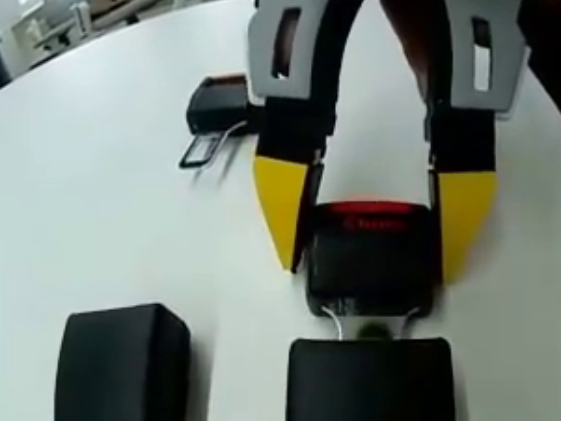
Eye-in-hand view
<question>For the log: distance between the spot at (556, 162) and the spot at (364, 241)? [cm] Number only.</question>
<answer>14.6</answer>
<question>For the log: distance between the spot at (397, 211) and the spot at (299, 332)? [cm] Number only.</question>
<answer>6.0</answer>
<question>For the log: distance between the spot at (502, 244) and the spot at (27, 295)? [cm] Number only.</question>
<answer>24.8</answer>
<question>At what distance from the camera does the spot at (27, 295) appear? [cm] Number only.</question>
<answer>18.7</answer>
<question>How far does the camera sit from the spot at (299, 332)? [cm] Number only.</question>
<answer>14.5</answer>
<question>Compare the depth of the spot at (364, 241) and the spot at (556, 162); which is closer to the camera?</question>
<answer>spot at (364, 241)</answer>
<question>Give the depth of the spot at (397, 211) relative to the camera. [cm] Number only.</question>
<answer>14.6</answer>
